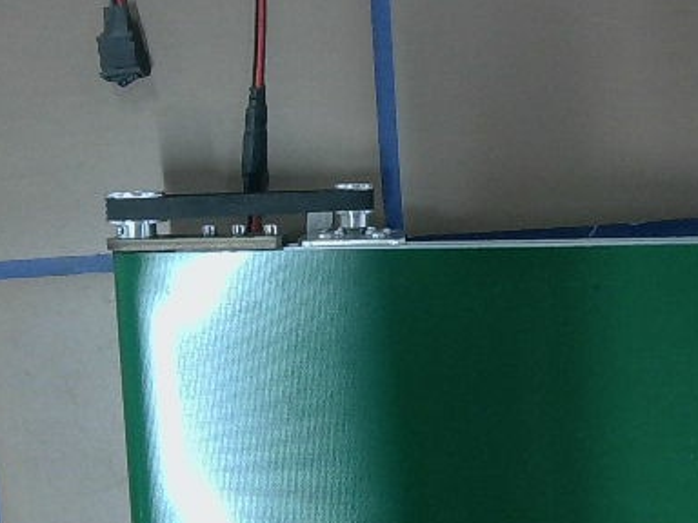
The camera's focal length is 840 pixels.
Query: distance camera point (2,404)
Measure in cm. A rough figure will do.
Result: 48 cm.
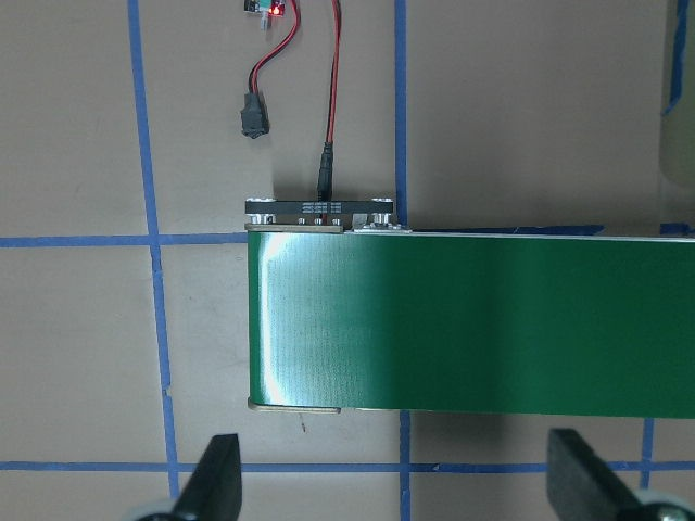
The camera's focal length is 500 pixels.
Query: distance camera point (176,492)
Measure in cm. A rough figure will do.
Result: 53 cm.
